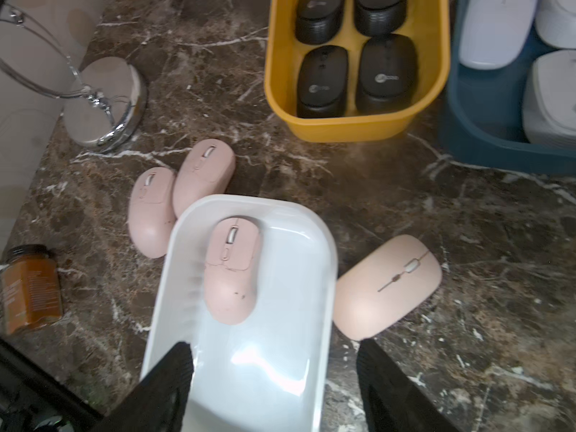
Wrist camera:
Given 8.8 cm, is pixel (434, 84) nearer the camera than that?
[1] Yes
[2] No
[2] No
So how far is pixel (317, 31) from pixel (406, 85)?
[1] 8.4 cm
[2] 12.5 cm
[2] 12.5 cm
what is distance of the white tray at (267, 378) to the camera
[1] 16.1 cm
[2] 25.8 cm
[2] 25.8 cm
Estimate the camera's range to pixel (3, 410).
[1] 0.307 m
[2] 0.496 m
[1] 0.307 m
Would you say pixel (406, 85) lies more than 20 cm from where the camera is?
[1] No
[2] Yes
[2] Yes
